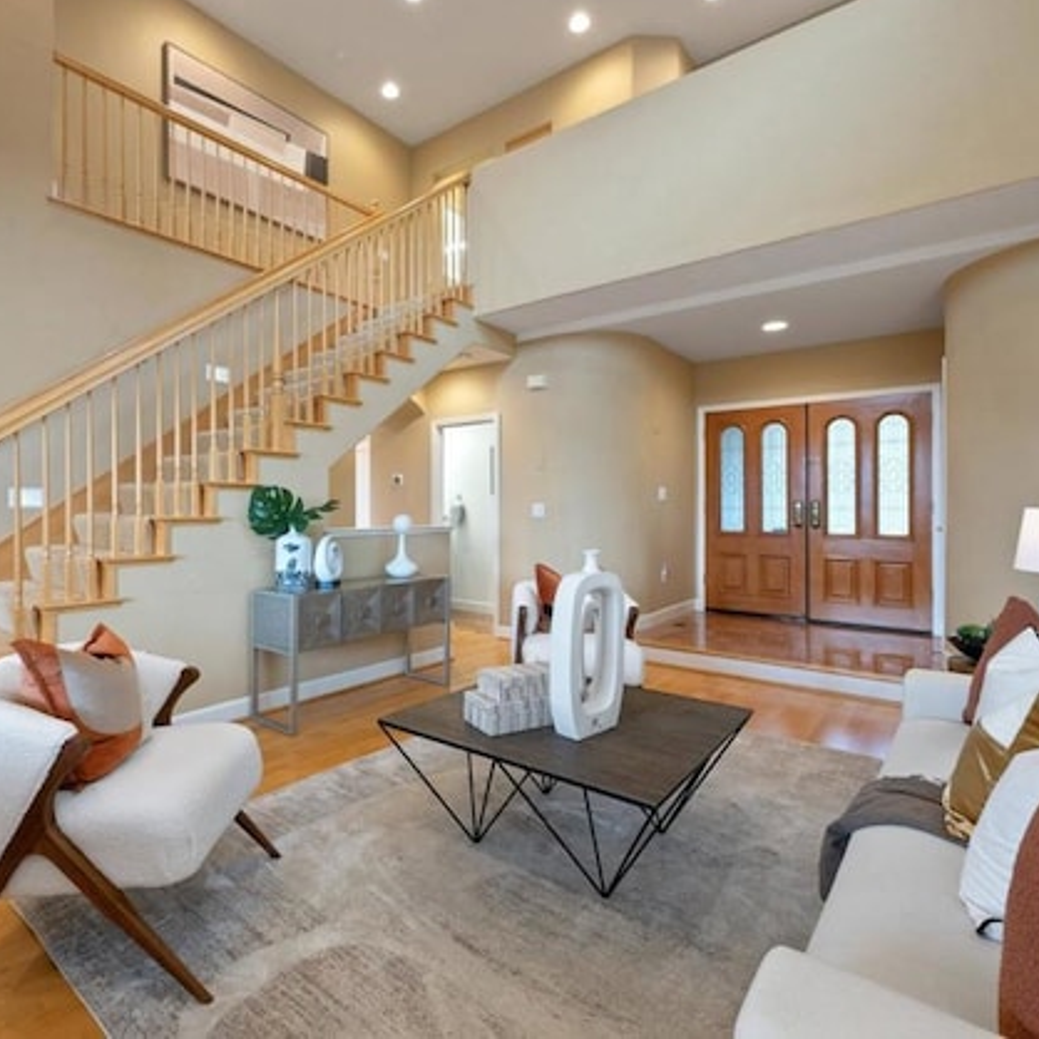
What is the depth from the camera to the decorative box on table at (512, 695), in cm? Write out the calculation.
Edge pixels: (463, 700), (549, 700)
True size parallel to the image plane: about 29.7 cm
Size in pixels = 549 - 463 = 86 px
Focal length: about 640 px
Distance = focal length * true size / size in pixels = 640 * 29.7 / 86 = 221.0 cm
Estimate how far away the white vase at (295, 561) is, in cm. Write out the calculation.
Edge pixels: (294, 531), (292, 592)
True size parallel to the image plane: about 33.3 cm
Size in pixels = sqrt((294 - 292)^2 + (592 - 531)^2) = 61 px
Distance = focal length * true size / size in pixels = 640 * 33.3 / 61 = 349.4 cm
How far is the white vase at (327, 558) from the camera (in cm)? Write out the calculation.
Edge pixels: (327, 534), (327, 588)
True size parallel to the image plane: about 30.2 cm
Size in pixels = 588 - 534 = 54 px
Distance = focal length * true size / size in pixels = 640 * 30.2 / 54 = 357.9 cm
